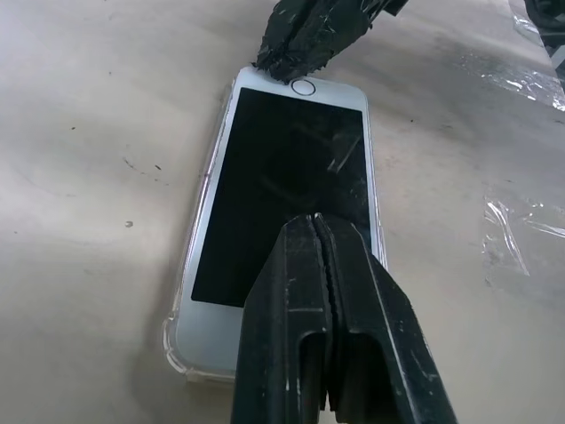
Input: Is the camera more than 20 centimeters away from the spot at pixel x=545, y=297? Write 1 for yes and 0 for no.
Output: 0
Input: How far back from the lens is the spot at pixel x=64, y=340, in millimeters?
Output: About 80 millimeters
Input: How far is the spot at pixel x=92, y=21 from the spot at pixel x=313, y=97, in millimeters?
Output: About 104 millimeters
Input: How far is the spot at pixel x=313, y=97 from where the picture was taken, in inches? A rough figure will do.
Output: About 6 inches
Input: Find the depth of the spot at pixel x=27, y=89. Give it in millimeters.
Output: About 124 millimeters
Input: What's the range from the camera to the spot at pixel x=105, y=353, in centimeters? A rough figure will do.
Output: About 8 centimeters
